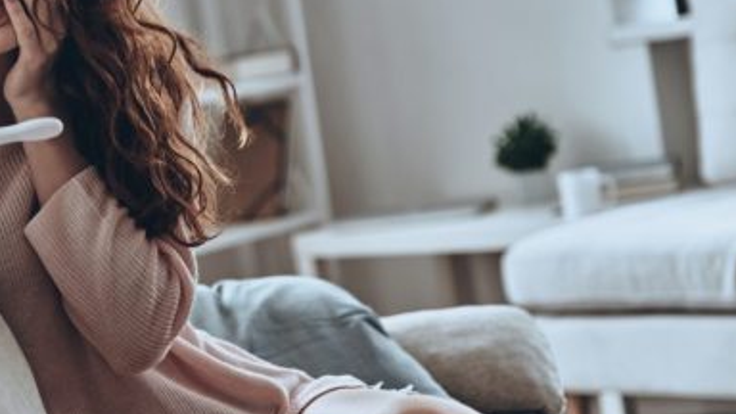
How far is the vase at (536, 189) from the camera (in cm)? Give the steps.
Opposite edges: (516, 189), (554, 189)
Physical span ≈ 8.7 cm
Span in pixels = 554 − 516 = 38 px
Focal length ≈ 1710 px
Depth = focal length × physical span / span in pixels = 1710 × 8.7 / 38 = 391.5 cm
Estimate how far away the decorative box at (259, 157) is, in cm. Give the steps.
Opposite edges: (257, 101), (251, 220)
Physical span ≈ 30.0 cm
Span in pixels = √((257 − 251)² + (220 − 101)²) = 119 px
Depth = focal length × physical span / span in pixels = 1710 × 30.0 / 119 = 431.1 cm
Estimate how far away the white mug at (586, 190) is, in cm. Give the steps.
Opposite edges: (557, 193), (616, 193)
Physical span ≈ 12.1 cm
Span in pixels = 616 − 557 = 59 px
Depth = focal length × physical span / span in pixels = 1710 × 12.1 / 59 = 350.7 cm
